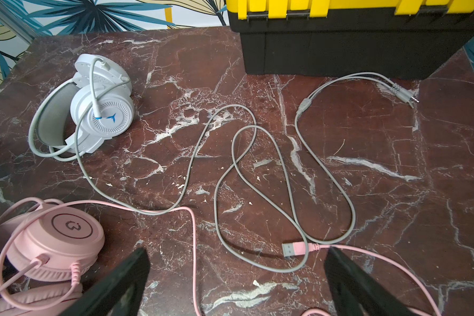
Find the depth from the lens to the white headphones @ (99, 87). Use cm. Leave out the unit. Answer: 30.2
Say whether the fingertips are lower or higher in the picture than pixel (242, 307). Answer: higher
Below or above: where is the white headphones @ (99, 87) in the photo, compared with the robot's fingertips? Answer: above
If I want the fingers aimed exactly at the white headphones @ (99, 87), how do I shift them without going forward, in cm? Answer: 22.5 to the left, 4.4 up
